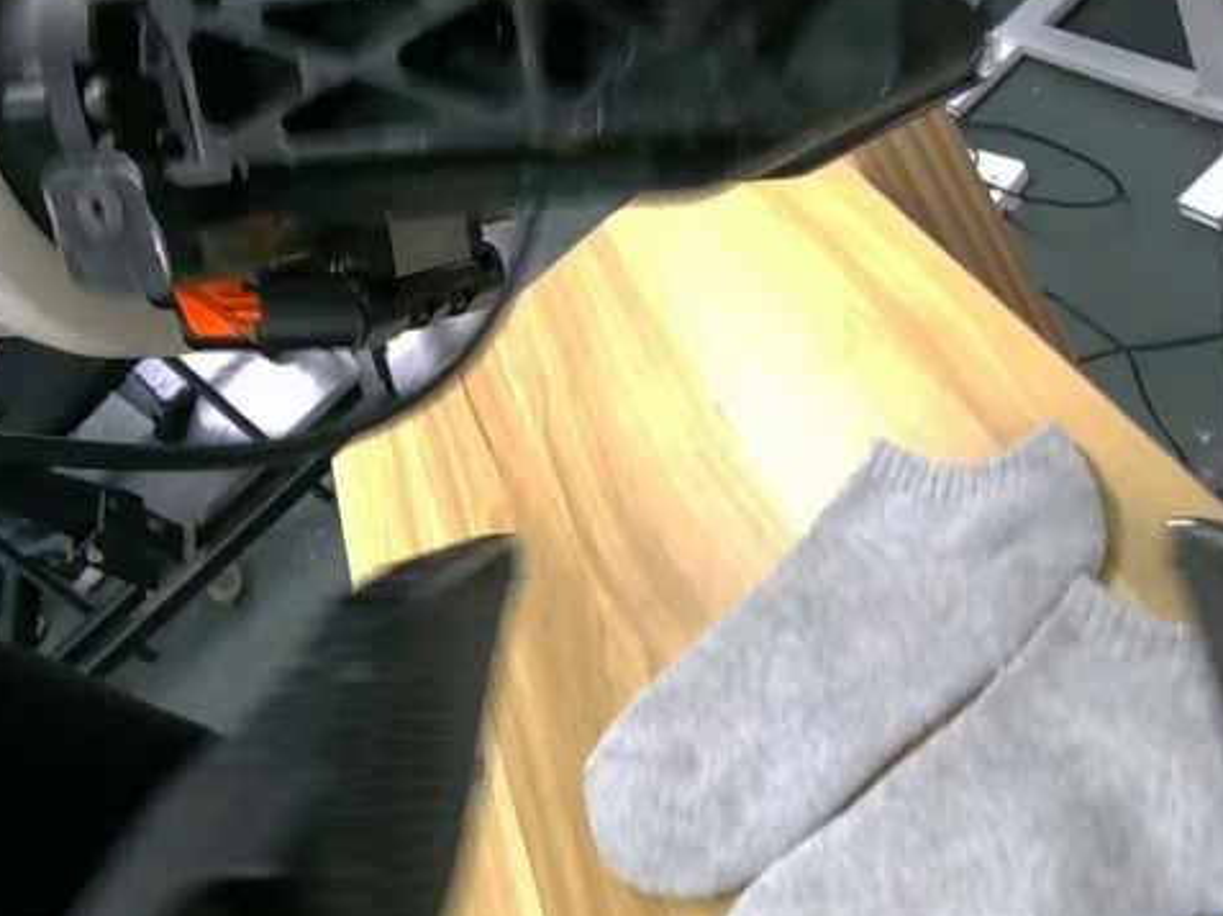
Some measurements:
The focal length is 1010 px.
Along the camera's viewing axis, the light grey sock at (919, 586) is 11.1 inches out.
